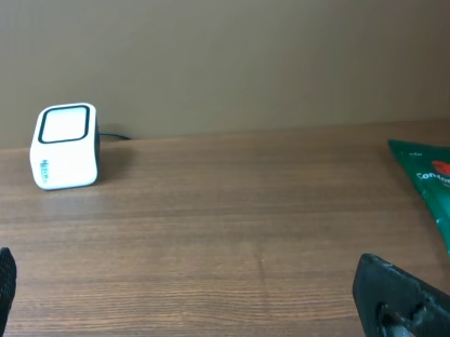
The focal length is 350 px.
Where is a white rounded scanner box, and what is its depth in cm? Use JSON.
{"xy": [64, 149], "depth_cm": 48.9}
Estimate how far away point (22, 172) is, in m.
0.563
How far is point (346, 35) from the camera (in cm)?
57.2
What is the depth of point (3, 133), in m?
0.638
